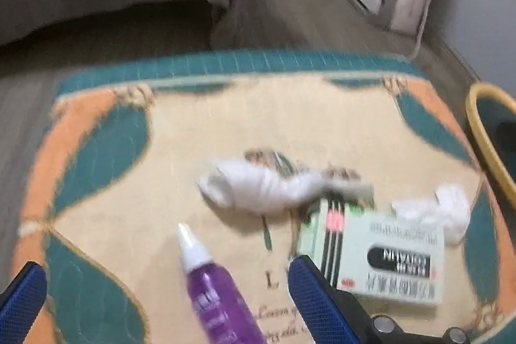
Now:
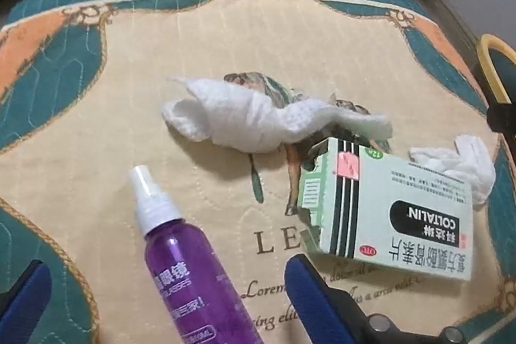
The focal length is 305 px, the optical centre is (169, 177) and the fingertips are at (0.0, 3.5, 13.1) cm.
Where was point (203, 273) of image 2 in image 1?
[228, 299]
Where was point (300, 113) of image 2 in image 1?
[300, 184]
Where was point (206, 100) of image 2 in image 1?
[230, 177]
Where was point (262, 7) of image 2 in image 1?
[275, 88]
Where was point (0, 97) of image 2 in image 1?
[65, 162]
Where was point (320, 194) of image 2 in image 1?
[312, 244]
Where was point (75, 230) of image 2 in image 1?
[134, 270]
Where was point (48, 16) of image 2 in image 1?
[102, 95]
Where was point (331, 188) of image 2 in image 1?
[321, 239]
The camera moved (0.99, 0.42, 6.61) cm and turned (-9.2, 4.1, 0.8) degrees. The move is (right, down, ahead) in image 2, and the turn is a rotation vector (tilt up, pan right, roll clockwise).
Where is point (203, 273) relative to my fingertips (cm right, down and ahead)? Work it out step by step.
Same point in image 1: (228, 299)
Lens distortion: too large to triangulate
Depth by eye: about 12.4 cm
Right of the camera = (x - centre x) * depth / focal length = (203 - 169) * 12.4 / 305 = 1.4 cm
Down from the camera = (y - centre y) * depth / focal length = (273 - 177) * 12.4 / 305 = 3.9 cm
From the fingertips = (right, down, depth) - fingertips = (1.4, 3.9, 12.4) - (0.0, 3.5, 13.1) = (1.4, 0.4, -0.7) cm
Would the fingertips close on that exact spot? yes
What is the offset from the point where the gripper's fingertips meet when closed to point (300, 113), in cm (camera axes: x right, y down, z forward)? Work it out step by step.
Same point in image 1: (300, 184)
Lens distortion: significant, but it mostly cancels in the depth
Corrected for the turn = (300, 184) rotated by (9.2, -4.1, -0.8) degrees = (276, 134)
Parallax in x = 276 - 300 = -24 px
Pixels from centre = 276 - 169 = 107 px
Depth = (focal length * move right - pixels from centre * move ahead) / parallax = (305 * 0.99 - 107 * 6.61) / (-24) = (301.95 - 707.27) / (-24) = -405.32 / (-24) = 16.9 cm
Right of the camera: about 7.8 cm
Down from the camera: about -3.9 cm
From the fingertips = (right, down, depth) - fingertips = (7.8, -3.9, 16.9) - (0.0, 3.5, 13.1) = (7.8, -7.4, 3.8) cm
Would the fingertips close on that exact spot? no
